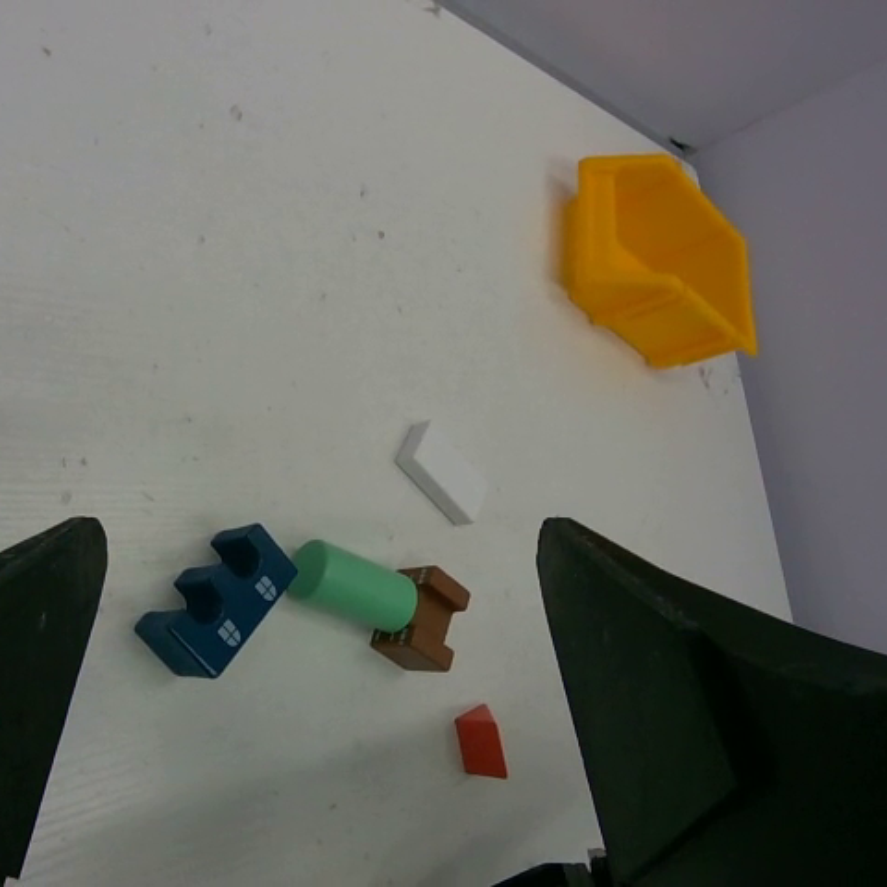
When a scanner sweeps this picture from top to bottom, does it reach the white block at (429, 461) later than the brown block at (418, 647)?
no
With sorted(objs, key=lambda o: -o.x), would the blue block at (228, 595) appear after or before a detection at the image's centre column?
after
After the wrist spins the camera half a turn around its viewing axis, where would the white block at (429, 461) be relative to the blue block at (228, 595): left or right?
left
